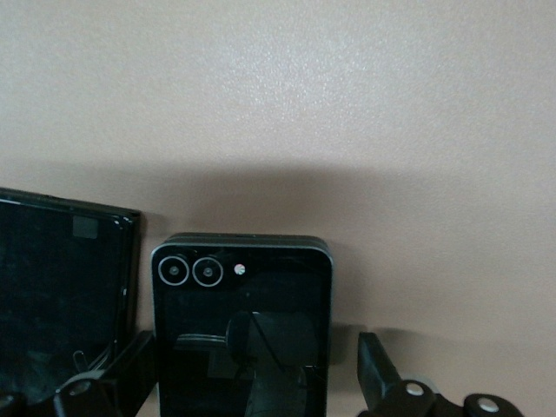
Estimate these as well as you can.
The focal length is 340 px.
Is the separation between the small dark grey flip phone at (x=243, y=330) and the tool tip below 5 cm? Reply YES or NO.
YES

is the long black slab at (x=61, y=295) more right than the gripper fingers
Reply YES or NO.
NO

